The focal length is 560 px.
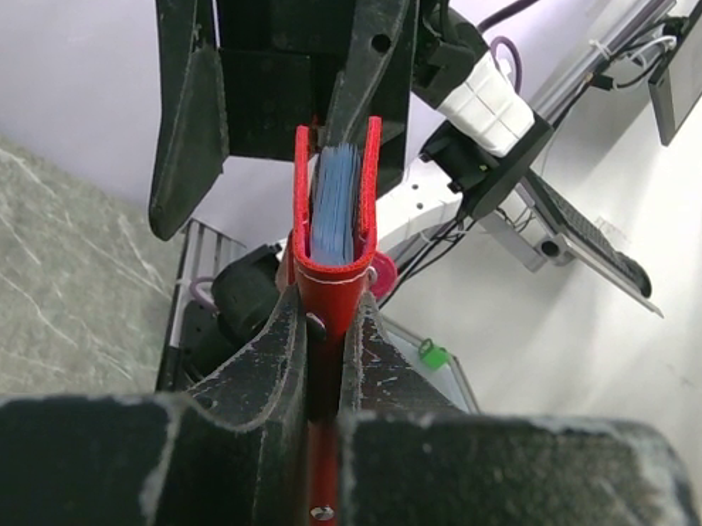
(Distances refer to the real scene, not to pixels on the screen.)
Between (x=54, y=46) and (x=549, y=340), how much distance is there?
3.375 ft

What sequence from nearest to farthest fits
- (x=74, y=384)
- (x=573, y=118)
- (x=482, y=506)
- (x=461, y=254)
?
(x=482, y=506), (x=74, y=384), (x=573, y=118), (x=461, y=254)

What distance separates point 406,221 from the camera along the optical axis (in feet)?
1.756

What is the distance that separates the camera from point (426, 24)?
1.030 ft

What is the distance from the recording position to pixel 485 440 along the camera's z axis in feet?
0.108

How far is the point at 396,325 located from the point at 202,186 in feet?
2.747

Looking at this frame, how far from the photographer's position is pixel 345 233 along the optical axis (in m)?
0.124

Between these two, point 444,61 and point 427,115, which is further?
point 427,115

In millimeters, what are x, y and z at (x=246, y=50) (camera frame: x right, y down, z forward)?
(-45, -91, 234)

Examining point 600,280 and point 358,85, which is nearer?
point 358,85

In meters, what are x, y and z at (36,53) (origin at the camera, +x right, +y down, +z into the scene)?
(-0.373, -0.249, 0.646)

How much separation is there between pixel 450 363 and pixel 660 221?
1.600 feet

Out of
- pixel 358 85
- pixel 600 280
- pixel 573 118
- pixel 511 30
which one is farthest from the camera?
pixel 600 280

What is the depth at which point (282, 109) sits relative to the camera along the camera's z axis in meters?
0.241

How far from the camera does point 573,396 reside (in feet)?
4.203

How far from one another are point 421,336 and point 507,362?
21.9 centimetres

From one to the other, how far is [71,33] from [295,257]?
0.671m

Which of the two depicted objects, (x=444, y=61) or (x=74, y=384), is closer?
(x=444, y=61)

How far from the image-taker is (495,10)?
0.750 metres

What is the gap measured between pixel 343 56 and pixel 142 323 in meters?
0.440

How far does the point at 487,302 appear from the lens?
109.4cm

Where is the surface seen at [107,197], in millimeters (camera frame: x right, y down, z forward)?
(-311, -83, 706)

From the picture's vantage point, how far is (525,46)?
2.578 ft
